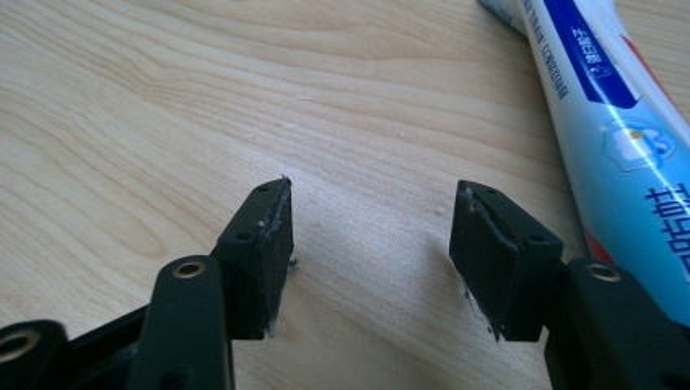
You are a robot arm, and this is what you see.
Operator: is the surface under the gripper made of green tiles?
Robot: no, it's light wood grain
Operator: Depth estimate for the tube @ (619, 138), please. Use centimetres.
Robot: 9.1cm
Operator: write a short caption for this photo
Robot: an open black gripper over a wood-grain surface, with a blue and white tube lying to the right.
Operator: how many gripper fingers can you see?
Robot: there are two gripper fingers.
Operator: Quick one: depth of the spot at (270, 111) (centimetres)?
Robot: 14.1cm
